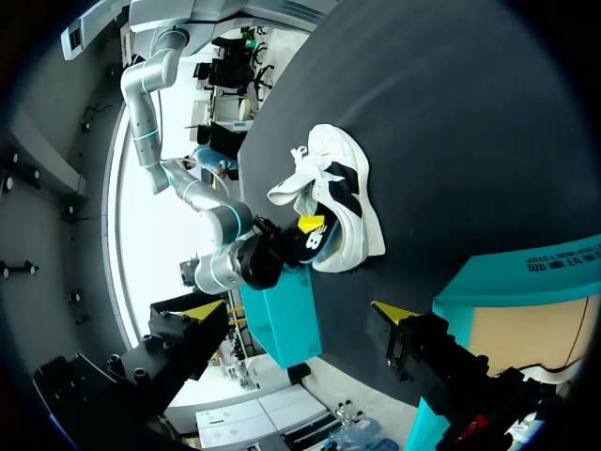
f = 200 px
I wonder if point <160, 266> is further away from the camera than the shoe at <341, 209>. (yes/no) yes
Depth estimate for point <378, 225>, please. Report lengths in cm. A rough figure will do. 32 centimetres
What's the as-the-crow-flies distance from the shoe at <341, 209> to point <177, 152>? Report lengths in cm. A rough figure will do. 364 centimetres
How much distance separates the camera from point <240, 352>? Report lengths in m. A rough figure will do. 2.62 metres
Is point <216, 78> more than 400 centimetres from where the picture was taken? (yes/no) no
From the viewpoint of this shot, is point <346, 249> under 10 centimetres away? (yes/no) no
